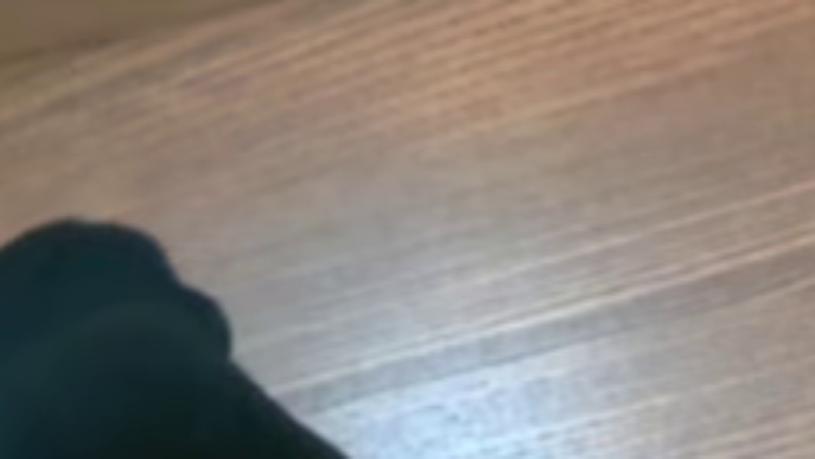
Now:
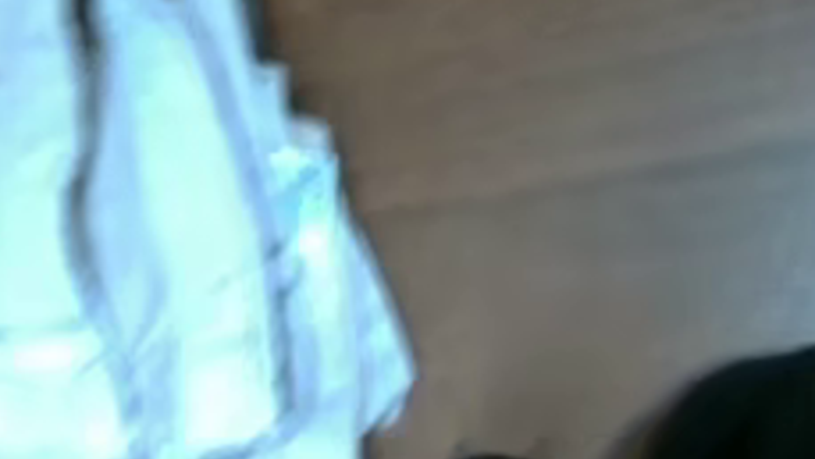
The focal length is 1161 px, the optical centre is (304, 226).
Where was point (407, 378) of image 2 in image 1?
out of view
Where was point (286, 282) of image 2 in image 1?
out of view
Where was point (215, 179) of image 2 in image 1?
out of view
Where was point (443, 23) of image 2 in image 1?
out of view
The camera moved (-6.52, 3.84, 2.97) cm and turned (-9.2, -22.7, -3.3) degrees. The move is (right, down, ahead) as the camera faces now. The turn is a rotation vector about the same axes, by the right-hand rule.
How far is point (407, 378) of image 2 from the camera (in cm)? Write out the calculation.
In image 1: out of view, so can't triangulate
Estimated depth ≈ 41.9 cm
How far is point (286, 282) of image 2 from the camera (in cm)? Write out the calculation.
In image 1: out of view, so can't triangulate
Estimated depth ≈ 41.6 cm
